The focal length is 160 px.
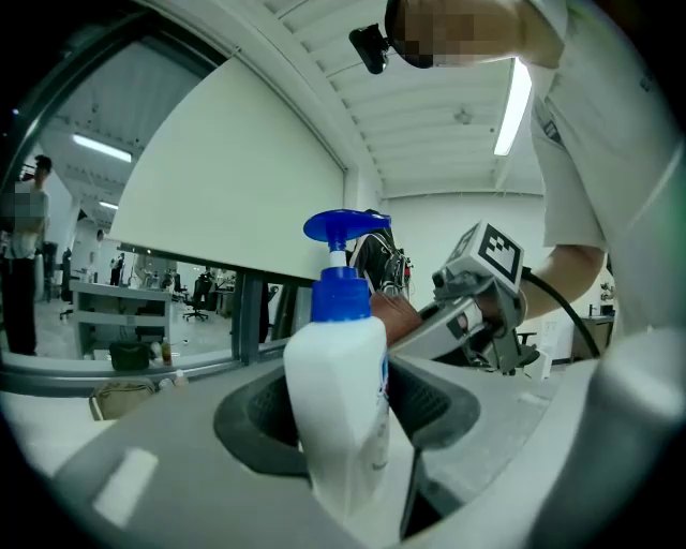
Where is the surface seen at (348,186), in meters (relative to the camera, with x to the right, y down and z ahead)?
(0.064, -1.105, 1.847)

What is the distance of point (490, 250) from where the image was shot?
127 millimetres

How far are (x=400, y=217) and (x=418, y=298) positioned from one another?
1.381 m

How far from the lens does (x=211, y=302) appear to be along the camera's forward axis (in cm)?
385.1

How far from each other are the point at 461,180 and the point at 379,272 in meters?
2.444

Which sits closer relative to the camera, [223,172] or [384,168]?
[223,172]

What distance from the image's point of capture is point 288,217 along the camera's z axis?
112.4cm

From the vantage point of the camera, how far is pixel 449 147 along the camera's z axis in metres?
1.553

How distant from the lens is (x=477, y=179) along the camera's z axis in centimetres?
189.0

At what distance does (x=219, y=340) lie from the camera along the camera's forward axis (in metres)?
2.275

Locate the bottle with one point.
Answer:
(341, 403)

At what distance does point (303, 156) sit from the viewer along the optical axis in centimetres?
122.5

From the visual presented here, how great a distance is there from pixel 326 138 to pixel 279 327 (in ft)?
8.358

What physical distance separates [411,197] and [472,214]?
104.3cm

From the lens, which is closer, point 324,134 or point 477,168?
point 324,134

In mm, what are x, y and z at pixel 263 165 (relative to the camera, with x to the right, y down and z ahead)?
(-537, -731, 888)

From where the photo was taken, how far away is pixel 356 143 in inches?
64.06

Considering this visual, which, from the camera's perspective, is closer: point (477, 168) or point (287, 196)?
point (287, 196)
